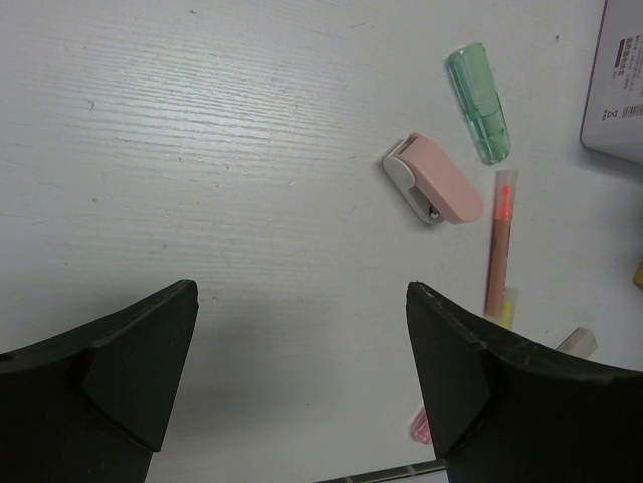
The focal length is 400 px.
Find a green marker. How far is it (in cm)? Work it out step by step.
Position in the image: (467, 64)
Opposite edges: (463, 48), (500, 160)
Size in the image = sqrt((500 - 463)^2 + (160 - 48)^2) = 118 px
Real size: about 8.4 cm
Distance from the camera = focal length * real size / size in the image = 400 * 8.4 / 118 = 28.5 cm
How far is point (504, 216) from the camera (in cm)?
30.0
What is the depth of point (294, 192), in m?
0.248
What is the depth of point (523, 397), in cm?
6.6
